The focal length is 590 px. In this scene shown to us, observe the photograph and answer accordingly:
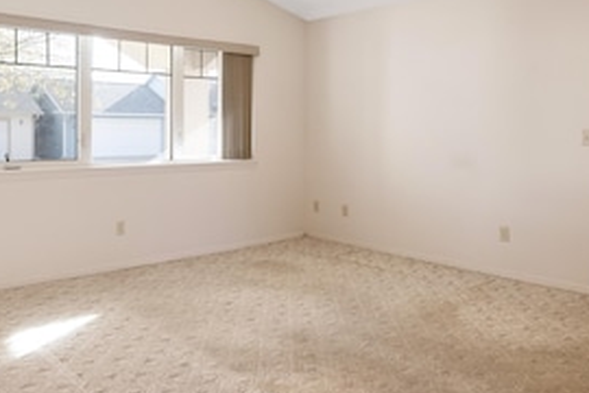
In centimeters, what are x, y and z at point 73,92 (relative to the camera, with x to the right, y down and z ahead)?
(-178, -83, 450)

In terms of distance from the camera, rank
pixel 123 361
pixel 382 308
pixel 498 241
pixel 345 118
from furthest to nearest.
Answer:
pixel 345 118, pixel 498 241, pixel 382 308, pixel 123 361

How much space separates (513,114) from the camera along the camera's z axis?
476 cm

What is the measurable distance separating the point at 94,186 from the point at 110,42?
1.20 metres

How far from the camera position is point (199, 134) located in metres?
5.51

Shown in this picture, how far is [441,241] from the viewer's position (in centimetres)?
531

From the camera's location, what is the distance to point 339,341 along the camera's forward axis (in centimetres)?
342

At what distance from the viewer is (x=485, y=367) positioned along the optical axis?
312cm

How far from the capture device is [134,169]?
16.0ft

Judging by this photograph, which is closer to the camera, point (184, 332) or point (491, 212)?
point (184, 332)

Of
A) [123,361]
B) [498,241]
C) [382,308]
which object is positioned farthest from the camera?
[498,241]

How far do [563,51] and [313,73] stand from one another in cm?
246

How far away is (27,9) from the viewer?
4030 mm

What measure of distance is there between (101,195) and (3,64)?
1.26 m

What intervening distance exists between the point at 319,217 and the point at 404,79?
173cm

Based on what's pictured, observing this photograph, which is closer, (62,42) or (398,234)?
(62,42)

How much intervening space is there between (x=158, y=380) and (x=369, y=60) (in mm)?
3799

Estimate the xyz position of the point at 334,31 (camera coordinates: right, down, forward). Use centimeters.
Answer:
(38, -168, 591)

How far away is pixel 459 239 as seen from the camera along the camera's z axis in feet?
17.0

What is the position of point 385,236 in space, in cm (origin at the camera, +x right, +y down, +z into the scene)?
(81, 35, 572)

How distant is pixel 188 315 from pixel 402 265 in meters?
2.15

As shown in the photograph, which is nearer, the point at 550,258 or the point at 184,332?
the point at 184,332

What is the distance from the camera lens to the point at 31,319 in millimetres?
3549
